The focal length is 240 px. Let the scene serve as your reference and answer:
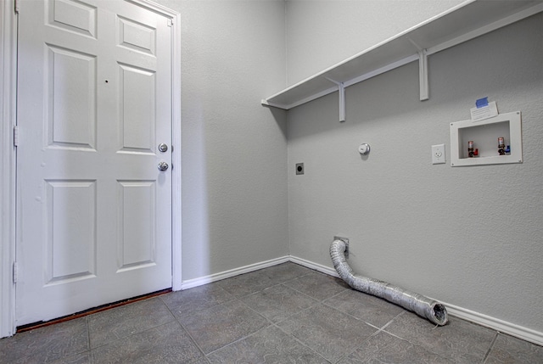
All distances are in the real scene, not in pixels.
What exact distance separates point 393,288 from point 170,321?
1.39 meters

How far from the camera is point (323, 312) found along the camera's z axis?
149cm

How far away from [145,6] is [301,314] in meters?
2.31

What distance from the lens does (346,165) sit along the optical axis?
200 cm

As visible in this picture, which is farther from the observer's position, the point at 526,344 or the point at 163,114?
the point at 163,114

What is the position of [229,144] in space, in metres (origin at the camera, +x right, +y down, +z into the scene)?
(-0.37, -0.32, 2.13)

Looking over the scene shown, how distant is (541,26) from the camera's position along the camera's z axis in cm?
116

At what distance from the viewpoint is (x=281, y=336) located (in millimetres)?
1261

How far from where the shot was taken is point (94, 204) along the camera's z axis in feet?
5.05

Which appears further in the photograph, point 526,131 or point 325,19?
point 325,19

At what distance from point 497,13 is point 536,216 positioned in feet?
3.35

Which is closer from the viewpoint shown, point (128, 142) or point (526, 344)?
point (526, 344)

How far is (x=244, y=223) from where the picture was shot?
221 centimetres

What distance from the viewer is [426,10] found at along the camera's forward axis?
60.8 inches

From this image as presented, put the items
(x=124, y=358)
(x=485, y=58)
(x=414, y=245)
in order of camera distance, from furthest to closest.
(x=414, y=245), (x=485, y=58), (x=124, y=358)

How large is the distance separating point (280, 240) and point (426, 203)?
135cm

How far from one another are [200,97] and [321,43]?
3.88ft

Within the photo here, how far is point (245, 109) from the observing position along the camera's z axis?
223 centimetres

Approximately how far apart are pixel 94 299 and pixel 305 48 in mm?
2610

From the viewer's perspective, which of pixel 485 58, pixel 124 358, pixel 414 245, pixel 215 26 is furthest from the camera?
pixel 215 26

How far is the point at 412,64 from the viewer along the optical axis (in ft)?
5.27

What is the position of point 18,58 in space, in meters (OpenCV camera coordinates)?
(-1.39, -0.68, 1.34)

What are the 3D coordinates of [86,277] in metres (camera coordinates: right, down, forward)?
(-1.15, 0.59, 1.51)
